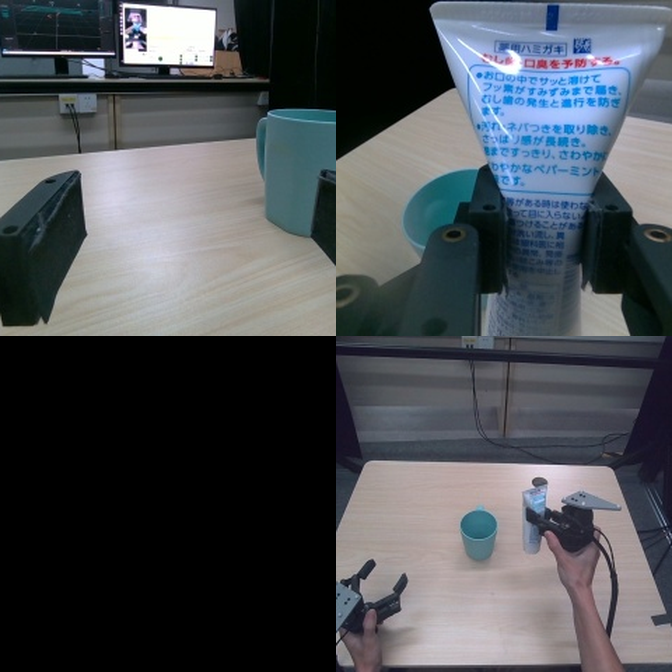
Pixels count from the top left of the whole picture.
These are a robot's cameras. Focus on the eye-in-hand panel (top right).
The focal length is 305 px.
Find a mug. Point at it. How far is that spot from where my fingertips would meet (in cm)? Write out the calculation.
Where the fingertips would meet: at (534, 185), depth ≈ 11.2 cm
Mug: at (439, 210), depth ≈ 27.0 cm
Ahead = object depth − fingertip depth = 27.0 − 11.2 = 15.8 cm
Right of the fingertips ≈ -7.2 cm
Down from the fingertips ≈ 3.2 cm
Total distance = √(ahead² + right² + down²) = √(15.8² + (-7.2)² + 3.2²) = 17.7 cm
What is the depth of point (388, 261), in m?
0.329
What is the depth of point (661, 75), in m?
1.330
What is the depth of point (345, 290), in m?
0.058
